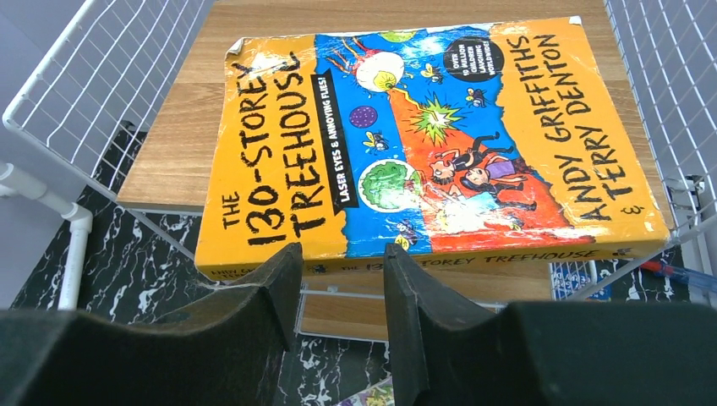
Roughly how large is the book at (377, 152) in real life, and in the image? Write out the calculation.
True size ≈ 19.7 cm
Edges: (213, 163), (627, 136)
Size in the image = √((627 − 213)² + (163 − 136)²) = 415 px
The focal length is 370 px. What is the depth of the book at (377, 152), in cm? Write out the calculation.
Distance from the camera = focal length × true size ÷ size in the image = 370 × 19.7 ÷ 415 = 17.6 cm
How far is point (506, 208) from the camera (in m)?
0.16
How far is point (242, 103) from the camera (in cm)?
19.8
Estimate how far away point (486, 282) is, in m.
0.32
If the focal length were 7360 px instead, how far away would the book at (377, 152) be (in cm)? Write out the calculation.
Distance from the camera = focal length × true size ÷ size in the image = 7360 × 19.7 ÷ 415 = 349.4 cm
